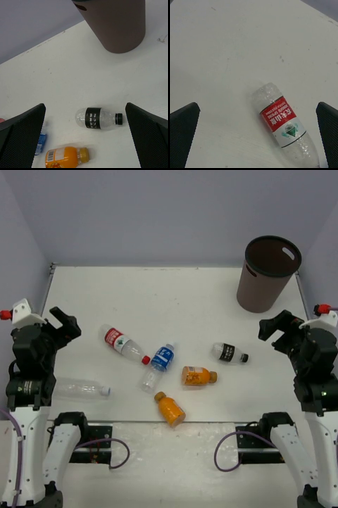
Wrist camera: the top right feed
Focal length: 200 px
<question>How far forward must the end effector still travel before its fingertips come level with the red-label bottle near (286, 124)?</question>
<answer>Approx. 0.118m.</answer>
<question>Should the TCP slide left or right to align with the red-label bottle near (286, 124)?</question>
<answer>Right.</answer>
